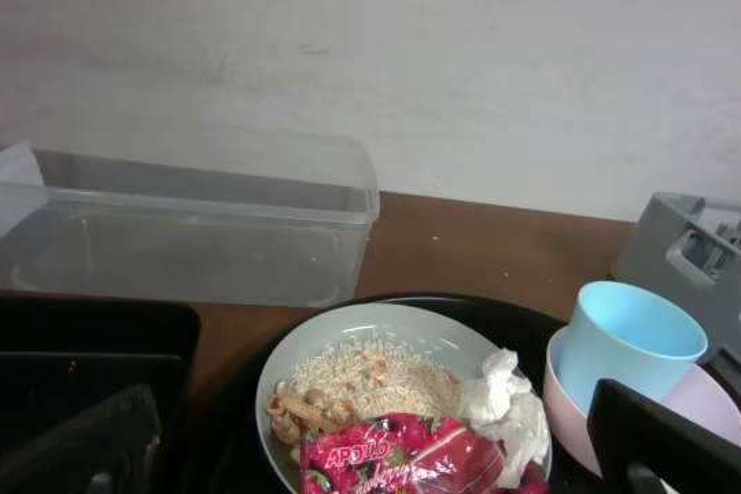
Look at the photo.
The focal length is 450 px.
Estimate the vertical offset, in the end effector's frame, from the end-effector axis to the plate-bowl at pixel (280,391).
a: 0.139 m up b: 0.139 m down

b: 0.139 m down

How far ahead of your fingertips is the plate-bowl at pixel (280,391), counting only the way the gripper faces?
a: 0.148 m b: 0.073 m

a: 0.148 m

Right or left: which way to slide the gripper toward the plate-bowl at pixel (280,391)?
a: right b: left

b: left

